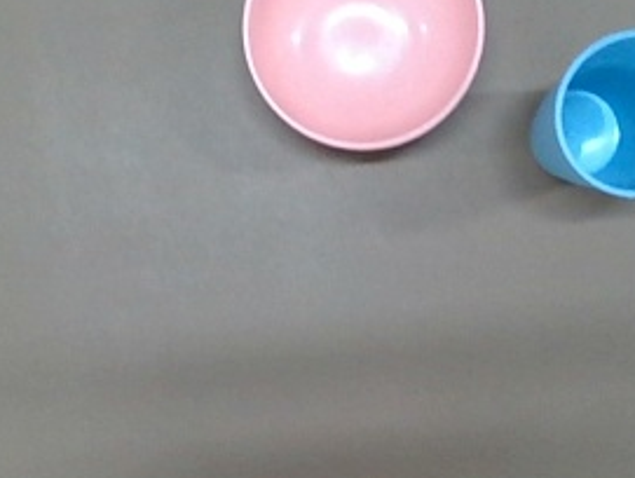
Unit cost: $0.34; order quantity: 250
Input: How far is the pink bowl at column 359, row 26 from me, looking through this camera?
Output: Approximately 558 mm
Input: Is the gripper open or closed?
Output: Can't tell; no gripper is visible.
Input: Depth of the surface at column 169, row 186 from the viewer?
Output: Approximately 571 mm
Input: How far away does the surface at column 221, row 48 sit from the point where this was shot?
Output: Approximately 571 mm
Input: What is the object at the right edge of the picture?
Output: It is a blue cup, partly cut off by the edge of the picture.
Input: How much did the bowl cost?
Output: Can't tell from the photo.
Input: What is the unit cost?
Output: $0.34
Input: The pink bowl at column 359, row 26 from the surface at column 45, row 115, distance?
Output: Approximately 203 mm
